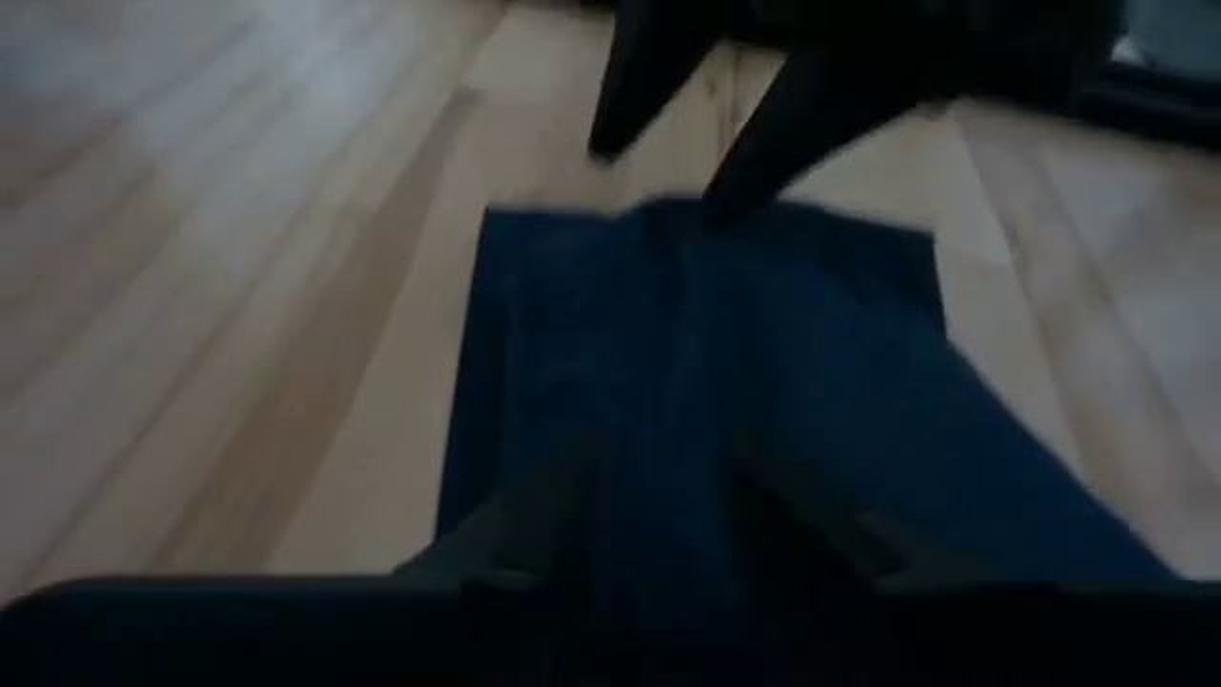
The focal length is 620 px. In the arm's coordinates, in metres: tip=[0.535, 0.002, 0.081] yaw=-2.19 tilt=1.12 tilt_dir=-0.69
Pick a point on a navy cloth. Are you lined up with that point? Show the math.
Navy cloth: pixel (668, 336)
Going straight down, the gripper lands at: (615, 604)
Offset right in the image ≈ 0.018 m
Offset up in the image ≈ 0.092 m
Image right, in the arm's axes = (cos(yaw), sin(yaw)) = (cos(-2.19), sin(-2.19)) = (-0.580, -0.814)
Image up, in the arm's axes = (-sin(yaw), cos(yaw)) = (0.814, -0.580)
Move = offset right × image right + offset up × image up = 0.018 × (-0.580, -0.814) + 0.092 × (0.814, -0.580) = (0.064, -0.068) m
Goal = tip + move = (0.535, 0.002) + (0.064, -0.068) = (0.599, -0.066) m
Distance to move = √(0.064² + (-0.068)²) = 0.093 m
Lined up (within 0.02 m)? 0.093 ≥ 0.02, so no
